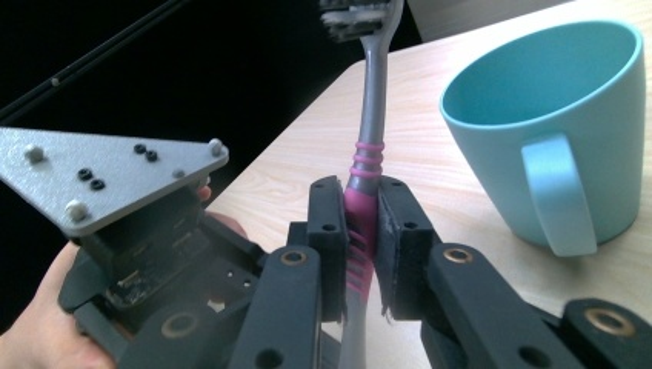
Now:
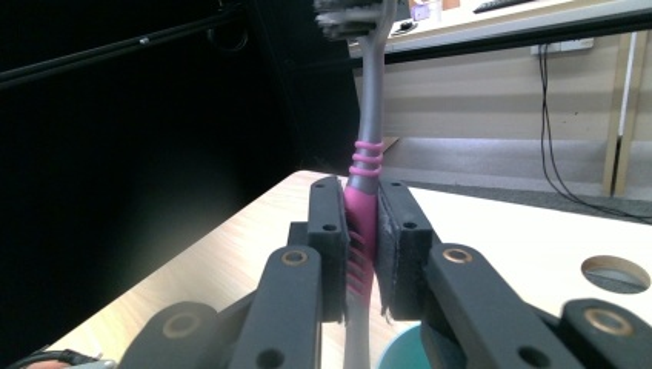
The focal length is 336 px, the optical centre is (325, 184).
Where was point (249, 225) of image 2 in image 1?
[315, 116]
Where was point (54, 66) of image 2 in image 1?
[121, 39]
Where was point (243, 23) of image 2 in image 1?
out of view
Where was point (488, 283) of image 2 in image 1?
on the gripper
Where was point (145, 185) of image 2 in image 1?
[221, 134]
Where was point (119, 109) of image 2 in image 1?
[182, 68]
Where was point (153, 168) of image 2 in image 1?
[224, 117]
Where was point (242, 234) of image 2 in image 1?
[309, 124]
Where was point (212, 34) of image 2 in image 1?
out of view
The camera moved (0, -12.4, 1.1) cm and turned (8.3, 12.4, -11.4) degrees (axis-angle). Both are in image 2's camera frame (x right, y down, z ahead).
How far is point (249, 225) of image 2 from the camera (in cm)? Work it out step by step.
Match in image 1: (315, 116)
Lens distortion: small
Without the rotation = (315, 116) rotated by (-8.3, -12.4, 11.4) degrees = (251, 156)
Shift in y = 156 − 225 = -69 px
Pixels from centre = 156 − 184 = -28 px
Depth = (focal length × move down − pixels from centre × move ahead) ÷ shift = (336 × (-12.4) − (-28) × 1.1) ÷ (-69) = (-4166.4 − (-30.8)) ÷ (-69) = -4135.6 ÷ (-69) = 59.9 cm
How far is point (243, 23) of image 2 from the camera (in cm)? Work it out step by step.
Match in image 1: out of view, so can't triangulate
Depth ≈ 149.0 cm
